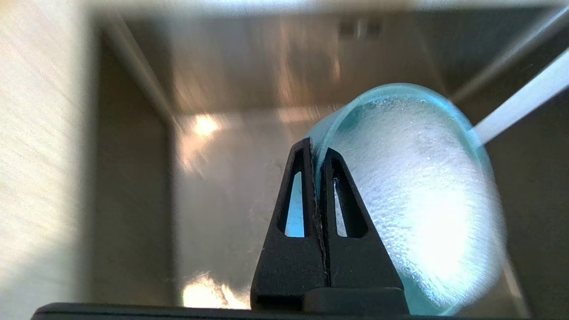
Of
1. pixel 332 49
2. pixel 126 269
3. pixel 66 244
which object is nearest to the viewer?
pixel 66 244

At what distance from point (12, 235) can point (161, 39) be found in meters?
0.210

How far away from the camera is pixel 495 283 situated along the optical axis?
427mm

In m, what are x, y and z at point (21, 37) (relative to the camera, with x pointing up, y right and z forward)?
(0.090, -0.189, 0.205)

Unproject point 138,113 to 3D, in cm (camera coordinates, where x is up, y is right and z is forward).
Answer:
(5.7, -16.4, 32.2)

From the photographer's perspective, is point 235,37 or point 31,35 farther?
point 235,37

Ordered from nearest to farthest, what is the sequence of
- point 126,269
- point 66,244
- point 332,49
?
point 66,244
point 126,269
point 332,49

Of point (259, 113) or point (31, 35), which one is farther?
point (259, 113)

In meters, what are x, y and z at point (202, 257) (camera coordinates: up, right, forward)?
(-0.126, -0.112, 0.389)

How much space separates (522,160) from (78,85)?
52.6 cm

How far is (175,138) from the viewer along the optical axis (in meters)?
0.427

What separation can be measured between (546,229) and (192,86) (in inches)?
19.86

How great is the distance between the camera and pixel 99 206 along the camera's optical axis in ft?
0.713

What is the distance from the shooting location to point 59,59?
0.208m

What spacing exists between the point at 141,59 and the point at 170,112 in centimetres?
11.4

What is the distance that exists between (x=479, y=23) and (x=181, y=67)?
36.0 centimetres

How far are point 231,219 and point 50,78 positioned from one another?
0.868 ft

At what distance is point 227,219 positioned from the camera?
408 millimetres

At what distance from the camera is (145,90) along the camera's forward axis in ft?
1.134

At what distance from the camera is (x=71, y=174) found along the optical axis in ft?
0.629

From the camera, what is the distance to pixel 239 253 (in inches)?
15.58

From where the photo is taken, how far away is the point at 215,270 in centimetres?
38.5

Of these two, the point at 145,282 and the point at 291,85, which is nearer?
the point at 145,282
